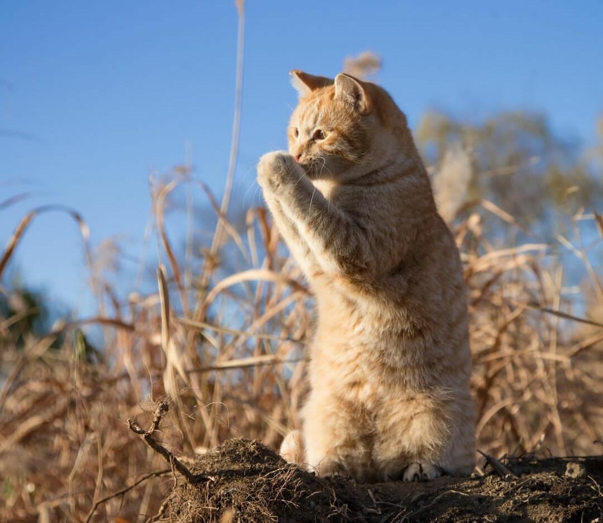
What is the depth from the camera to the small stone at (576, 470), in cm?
187.6
